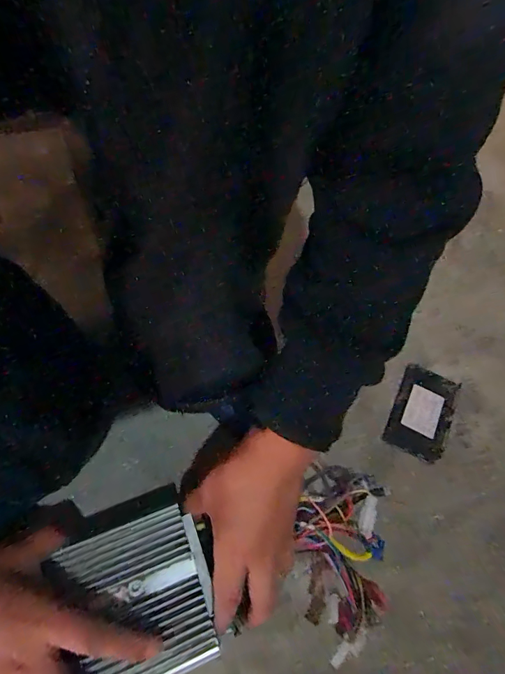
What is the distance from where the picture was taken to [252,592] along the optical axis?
1.039 ft

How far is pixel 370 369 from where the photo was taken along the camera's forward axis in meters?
0.320

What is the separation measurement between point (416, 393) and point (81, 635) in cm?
41.7

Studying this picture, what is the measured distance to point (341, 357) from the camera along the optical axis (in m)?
0.333

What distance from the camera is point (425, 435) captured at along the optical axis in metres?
0.481

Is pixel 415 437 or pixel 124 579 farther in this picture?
pixel 415 437

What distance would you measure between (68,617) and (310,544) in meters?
0.197

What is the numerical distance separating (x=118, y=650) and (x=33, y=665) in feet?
0.172

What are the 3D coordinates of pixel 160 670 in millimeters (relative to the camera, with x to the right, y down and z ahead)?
(-68, 249, 302)

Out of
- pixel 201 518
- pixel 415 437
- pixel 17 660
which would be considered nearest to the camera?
pixel 17 660

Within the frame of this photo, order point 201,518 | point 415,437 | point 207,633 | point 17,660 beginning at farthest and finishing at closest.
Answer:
point 415,437
point 201,518
point 207,633
point 17,660

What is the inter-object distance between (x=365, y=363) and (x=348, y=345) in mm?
20

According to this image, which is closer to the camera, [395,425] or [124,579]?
[124,579]

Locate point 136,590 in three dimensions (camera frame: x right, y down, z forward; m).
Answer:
(-0.093, 0.203, 0.324)

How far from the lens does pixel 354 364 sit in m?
0.327

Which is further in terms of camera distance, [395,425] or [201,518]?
[395,425]

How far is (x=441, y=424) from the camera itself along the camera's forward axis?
0.478m

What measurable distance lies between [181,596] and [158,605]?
0.018 metres

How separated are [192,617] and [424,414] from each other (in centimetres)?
33.5

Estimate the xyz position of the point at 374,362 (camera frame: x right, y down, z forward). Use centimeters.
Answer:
(9.6, 2.0, 31.9)

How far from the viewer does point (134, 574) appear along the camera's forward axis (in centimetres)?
33.0

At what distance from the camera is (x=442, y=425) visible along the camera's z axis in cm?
47.7

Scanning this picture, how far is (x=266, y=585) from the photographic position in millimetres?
317
